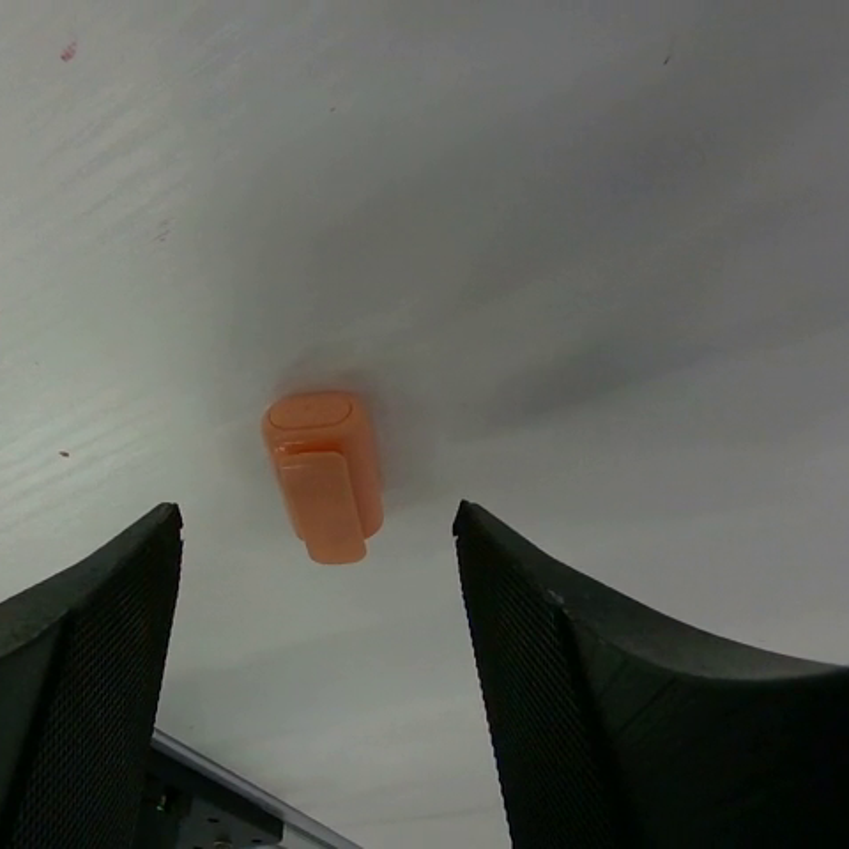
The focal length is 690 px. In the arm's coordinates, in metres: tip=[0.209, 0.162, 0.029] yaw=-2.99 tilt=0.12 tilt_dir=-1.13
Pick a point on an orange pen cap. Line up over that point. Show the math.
Orange pen cap: at (317, 434)
Where the gripper would land: (316, 485)
Gap right in the picture ~ 0.000 m
Gap up in the picture ~ 0.013 m
Picture right, in the arm's axes = (cos(yaw), sin(yaw)) = (cos(-2.99), sin(-2.99)) = (-0.989, -0.151)
Picture up, in the arm's axes = (-sin(yaw), cos(yaw)) = (0.151, -0.989)
Move = gap right * picture right + gap up * picture up = 0.000 * (-0.989, -0.151) + 0.013 * (0.151, -0.989) = (0.002, -0.013) m
New position = tip + move = (0.209, 0.162) + (0.002, -0.013) = (0.211, 0.149) m
Length of the move = sqrt(0.002**2 + (-0.013)**2) = 0.013 m
Lined up already (within 0.02 m)? 0.013 < 0.02, so yes
